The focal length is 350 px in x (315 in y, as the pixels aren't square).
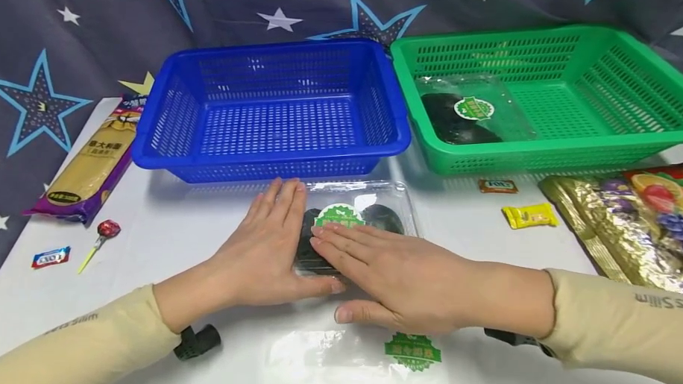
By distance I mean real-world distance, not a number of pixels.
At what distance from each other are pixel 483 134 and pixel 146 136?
0.449 metres

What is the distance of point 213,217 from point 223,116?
0.210 metres

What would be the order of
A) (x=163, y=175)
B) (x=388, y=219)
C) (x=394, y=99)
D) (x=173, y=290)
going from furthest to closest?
(x=163, y=175) > (x=394, y=99) > (x=388, y=219) > (x=173, y=290)

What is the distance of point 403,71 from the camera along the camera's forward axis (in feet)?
1.638

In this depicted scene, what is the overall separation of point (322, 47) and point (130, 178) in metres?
0.382

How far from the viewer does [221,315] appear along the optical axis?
403 millimetres

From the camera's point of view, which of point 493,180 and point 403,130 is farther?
point 493,180

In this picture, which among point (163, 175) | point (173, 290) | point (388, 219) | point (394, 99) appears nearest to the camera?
point (173, 290)

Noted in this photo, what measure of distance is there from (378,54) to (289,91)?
0.172 m

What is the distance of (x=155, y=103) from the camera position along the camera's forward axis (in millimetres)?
457

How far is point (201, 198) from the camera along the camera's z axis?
489mm

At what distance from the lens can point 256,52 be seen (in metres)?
0.546

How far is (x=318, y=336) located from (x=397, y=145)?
24.9 cm

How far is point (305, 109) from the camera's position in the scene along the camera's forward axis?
0.592 metres

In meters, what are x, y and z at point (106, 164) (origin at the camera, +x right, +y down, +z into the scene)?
(-0.355, -0.045, 0.487)

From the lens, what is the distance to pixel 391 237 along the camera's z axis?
36.3 cm

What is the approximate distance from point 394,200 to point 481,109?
18.9cm

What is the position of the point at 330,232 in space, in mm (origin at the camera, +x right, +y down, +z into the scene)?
(-12, 48, 383)

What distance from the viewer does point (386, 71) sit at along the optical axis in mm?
501

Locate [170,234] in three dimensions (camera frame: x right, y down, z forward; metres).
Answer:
(-0.231, 0.065, 0.455)

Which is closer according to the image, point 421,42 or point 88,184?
point 88,184

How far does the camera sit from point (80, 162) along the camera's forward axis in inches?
19.03
